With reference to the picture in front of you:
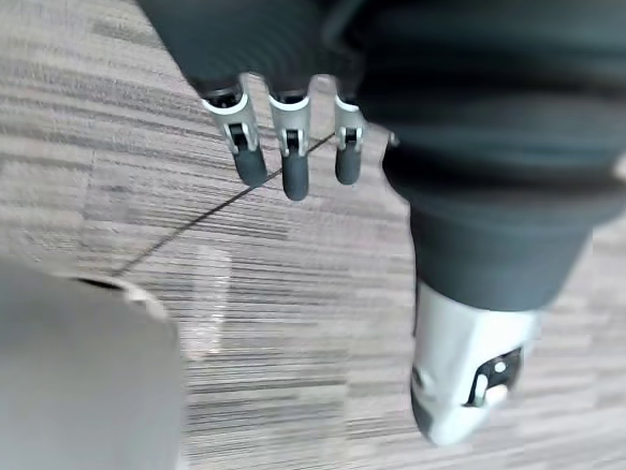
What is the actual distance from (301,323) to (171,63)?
495 mm

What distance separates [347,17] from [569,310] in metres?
1.051

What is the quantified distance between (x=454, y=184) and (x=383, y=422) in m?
0.674

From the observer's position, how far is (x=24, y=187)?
0.470 meters

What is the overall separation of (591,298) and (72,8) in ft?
4.290

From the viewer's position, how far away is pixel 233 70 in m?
0.086

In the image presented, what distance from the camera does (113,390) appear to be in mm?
121

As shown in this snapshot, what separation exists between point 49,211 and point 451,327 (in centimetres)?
57.1

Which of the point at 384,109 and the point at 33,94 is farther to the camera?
the point at 33,94

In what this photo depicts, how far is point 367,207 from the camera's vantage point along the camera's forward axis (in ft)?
2.142

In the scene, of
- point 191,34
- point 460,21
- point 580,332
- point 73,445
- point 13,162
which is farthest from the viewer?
point 580,332

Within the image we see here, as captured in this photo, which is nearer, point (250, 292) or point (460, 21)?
point (460, 21)

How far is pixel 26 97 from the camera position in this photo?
1.597 ft

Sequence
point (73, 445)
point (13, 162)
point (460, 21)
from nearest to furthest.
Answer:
point (460, 21), point (73, 445), point (13, 162)

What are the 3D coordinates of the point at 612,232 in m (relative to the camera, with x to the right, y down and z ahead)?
(0.908, -0.008, 0.939)

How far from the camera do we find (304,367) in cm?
57.3

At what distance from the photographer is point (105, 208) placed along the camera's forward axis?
0.501 meters

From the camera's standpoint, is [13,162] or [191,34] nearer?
[191,34]

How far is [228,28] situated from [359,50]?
29 mm

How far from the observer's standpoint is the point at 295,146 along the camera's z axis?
0.152 meters

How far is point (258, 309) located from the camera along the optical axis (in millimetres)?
559

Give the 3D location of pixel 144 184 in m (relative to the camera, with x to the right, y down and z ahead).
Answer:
(-0.263, -0.080, 0.524)

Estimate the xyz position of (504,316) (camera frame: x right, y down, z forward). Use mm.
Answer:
(42, 18, 69)
